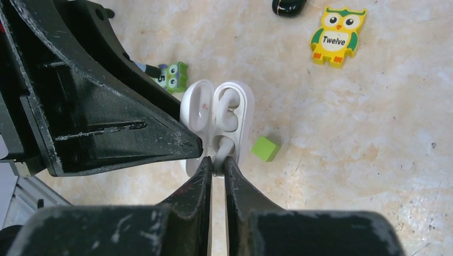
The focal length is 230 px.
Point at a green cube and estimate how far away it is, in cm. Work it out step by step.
Location: (265, 149)
Edge pixels: (255, 143), (275, 155)
Size in pixels = √((275 − 255)² + (155 − 143)²) = 23 px
Actual size ≈ 2.9 cm
Depth = focal length × actual size ÷ size in pixels = 230 × 2.9 ÷ 23 = 29.0 cm
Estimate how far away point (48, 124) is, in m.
0.12
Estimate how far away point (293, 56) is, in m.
0.32
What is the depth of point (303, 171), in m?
0.29
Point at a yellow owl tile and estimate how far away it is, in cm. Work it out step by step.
Location: (334, 41)
Edge pixels: (318, 30), (357, 41)
Size in pixels = √((357 − 318)² + (41 − 30)²) = 41 px
Actual size ≈ 4.8 cm
Depth = focal length × actual size ÷ size in pixels = 230 × 4.8 ÷ 41 = 26.9 cm
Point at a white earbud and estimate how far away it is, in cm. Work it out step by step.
Location: (227, 122)
Edge pixels: (226, 131), (229, 89)
Size in pixels = √((229 − 226)² + (131 − 89)²) = 42 px
Actual size ≈ 2.6 cm
Depth = focal length × actual size ÷ size in pixels = 230 × 2.6 ÷ 42 = 14.2 cm
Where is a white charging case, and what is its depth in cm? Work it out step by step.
Location: (200, 101)
Edge pixels: (188, 128), (250, 128)
Size in pixels = 250 − 188 = 62 px
Actual size ≈ 3.9 cm
Depth = focal length × actual size ÷ size in pixels = 230 × 3.9 ÷ 62 = 14.5 cm
